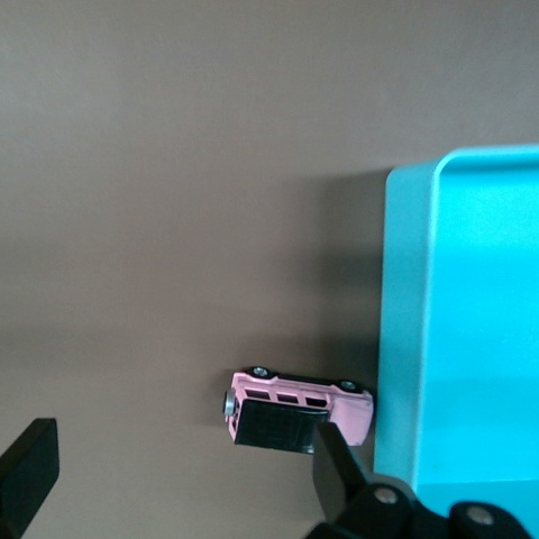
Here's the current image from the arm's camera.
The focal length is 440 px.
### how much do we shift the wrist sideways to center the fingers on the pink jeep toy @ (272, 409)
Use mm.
51 millimetres right to line up with the pink jeep toy @ (272, 409).

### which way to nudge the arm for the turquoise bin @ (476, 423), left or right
Right, I think.

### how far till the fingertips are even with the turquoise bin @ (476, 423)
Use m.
Approximately 0.195 metres.

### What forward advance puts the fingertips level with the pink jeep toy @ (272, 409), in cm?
Looks like 14.3 centimetres.

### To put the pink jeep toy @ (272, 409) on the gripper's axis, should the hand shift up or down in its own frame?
For pointing at the pink jeep toy @ (272, 409), the required vertical shift in the gripper's own frame is down.

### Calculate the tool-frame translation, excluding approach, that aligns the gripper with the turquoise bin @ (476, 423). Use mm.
To center the turquoise bin @ (476, 423) on the tool axis, the gripper moves 235 millimetres right and 95 millimetres down.

